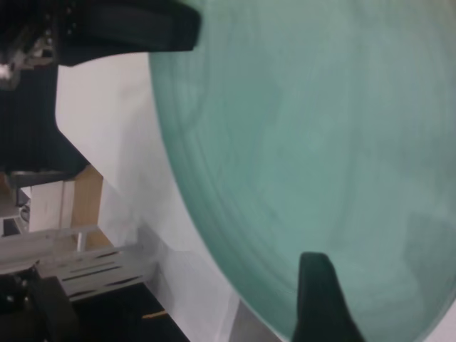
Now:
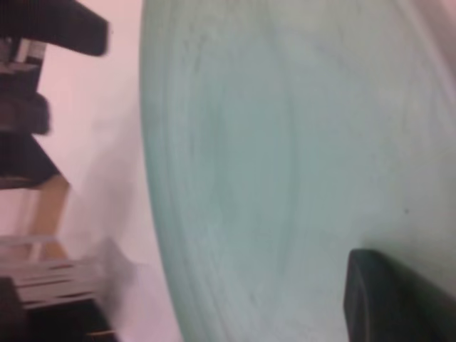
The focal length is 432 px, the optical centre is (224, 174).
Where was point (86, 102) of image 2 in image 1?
[111, 92]
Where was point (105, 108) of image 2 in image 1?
[131, 95]
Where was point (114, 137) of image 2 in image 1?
[143, 124]
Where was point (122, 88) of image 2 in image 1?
[145, 72]
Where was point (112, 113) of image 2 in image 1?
[138, 100]
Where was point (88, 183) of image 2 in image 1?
[124, 175]
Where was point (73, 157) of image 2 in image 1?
[106, 149]
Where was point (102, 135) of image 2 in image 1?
[132, 124]
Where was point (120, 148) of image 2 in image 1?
[151, 136]
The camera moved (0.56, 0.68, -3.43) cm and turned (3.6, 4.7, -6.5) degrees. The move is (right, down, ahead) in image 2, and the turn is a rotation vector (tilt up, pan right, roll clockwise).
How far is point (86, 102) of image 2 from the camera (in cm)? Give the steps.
In image 1: (111, 92)
Lens distortion: small
Without the rotation = (111, 92) rotated by (-3.6, -4.7, 6.5) degrees = (82, 104)
Parallax in x = 82 - 86 = -4 px, too small to triangulate
Depth by eye ≈ 60.2 cm
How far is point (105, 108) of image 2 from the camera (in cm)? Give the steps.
In image 1: (131, 95)
Lens distortion: small
Without the rotation = (131, 95) rotated by (-3.6, -4.7, 6.5) degrees = (103, 109)
Parallax in x = 103 - 105 = -2 px, too small to triangulate
Depth by eye ≈ 56.3 cm
